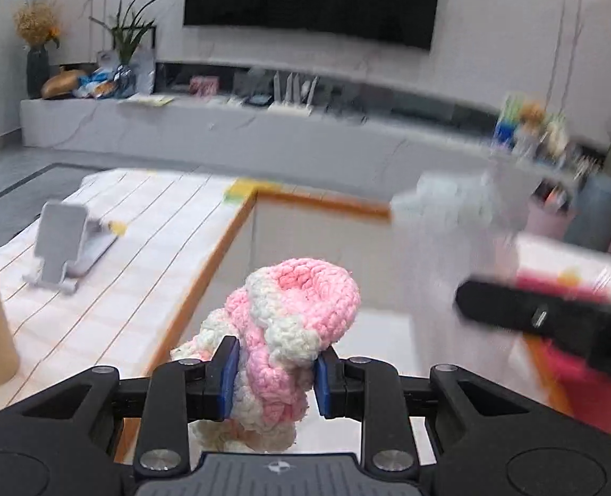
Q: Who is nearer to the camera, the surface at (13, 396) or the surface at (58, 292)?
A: the surface at (13, 396)
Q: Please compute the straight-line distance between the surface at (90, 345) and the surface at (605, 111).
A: That's roughly 242.7 centimetres.
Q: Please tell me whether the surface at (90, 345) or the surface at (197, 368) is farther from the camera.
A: It's the surface at (90, 345).
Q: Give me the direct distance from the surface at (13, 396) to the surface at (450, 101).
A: Somewhere around 202.3 centimetres.
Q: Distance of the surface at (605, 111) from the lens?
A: It's roughly 163.5 centimetres from the lens.
